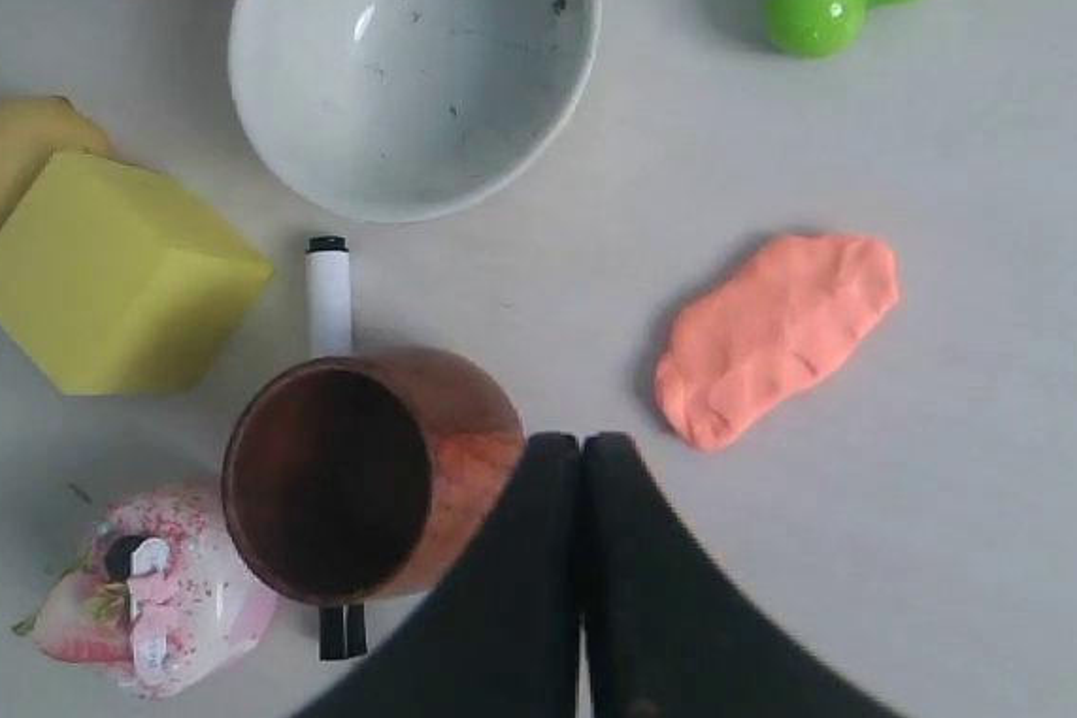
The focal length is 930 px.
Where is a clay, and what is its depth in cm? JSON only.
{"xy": [766, 336], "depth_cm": 29.1}
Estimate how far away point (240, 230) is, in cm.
36.7
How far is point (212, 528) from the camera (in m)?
0.318
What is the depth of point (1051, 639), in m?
0.267
